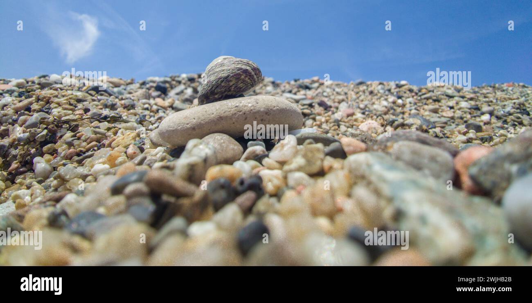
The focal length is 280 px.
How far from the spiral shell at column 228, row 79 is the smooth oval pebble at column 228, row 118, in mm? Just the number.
17
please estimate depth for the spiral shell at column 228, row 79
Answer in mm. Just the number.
99
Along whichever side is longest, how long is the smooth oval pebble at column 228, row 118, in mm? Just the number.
47
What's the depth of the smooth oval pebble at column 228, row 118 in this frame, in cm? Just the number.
9.1
